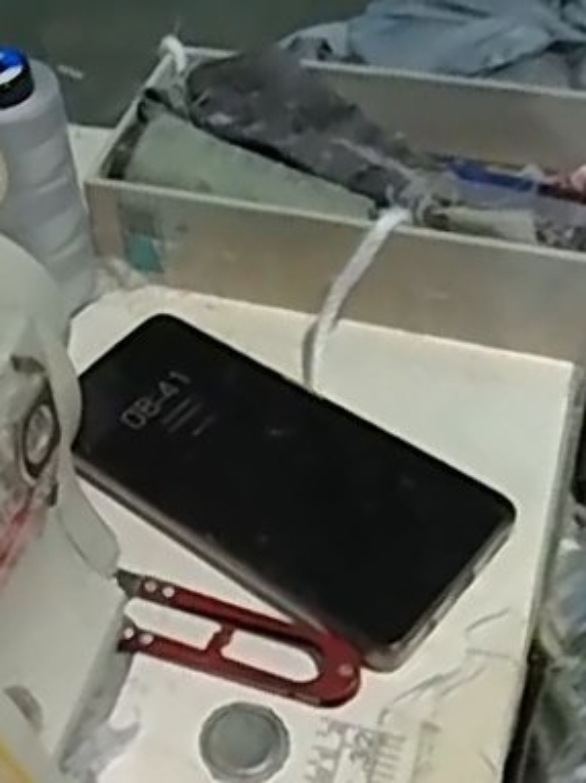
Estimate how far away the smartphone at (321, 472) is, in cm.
42.2
